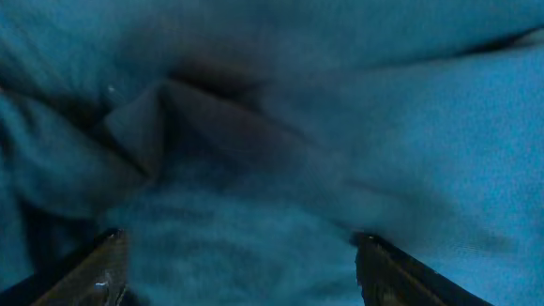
hand lined up w/ the dark garment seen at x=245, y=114 to within 1 centimetre? Reply YES or NO. Answer: NO
